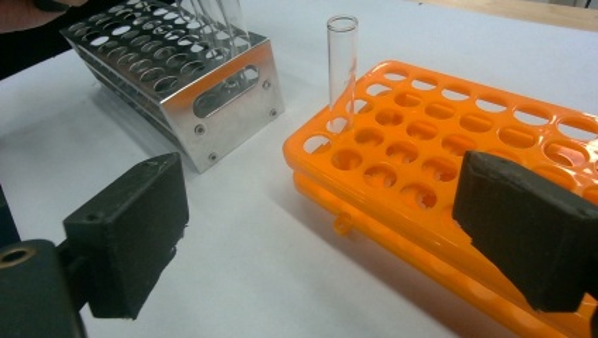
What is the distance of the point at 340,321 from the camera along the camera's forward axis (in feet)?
0.544

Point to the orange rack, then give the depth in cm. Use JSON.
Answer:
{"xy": [452, 162], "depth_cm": 16.4}

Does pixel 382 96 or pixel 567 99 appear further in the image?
pixel 567 99

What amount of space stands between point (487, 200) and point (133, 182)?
0.093 metres

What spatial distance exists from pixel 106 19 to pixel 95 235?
0.365 m

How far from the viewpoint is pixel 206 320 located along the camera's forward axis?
0.177m

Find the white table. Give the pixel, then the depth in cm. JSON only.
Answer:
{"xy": [232, 259], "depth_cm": 20.1}

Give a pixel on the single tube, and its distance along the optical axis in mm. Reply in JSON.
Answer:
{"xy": [342, 64], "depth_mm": 159}

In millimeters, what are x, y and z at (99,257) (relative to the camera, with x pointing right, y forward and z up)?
(-41, 63, -18)

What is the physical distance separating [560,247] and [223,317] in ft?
0.541

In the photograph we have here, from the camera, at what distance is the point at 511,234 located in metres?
0.076

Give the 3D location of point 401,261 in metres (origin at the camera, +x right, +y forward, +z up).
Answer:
(0.062, 0.183, -0.055)

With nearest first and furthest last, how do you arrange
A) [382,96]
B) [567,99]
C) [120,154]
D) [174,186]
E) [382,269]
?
1. [174,186]
2. [382,269]
3. [382,96]
4. [567,99]
5. [120,154]

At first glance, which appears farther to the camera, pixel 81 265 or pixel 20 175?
pixel 20 175

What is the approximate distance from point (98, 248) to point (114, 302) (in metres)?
0.013

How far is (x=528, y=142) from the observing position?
16.7cm

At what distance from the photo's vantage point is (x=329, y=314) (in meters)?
0.169

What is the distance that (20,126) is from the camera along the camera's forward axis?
1.161 ft

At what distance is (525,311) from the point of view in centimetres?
13.2

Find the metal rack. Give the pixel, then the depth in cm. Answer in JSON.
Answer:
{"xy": [189, 78], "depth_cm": 21.8}

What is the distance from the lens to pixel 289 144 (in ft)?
0.632
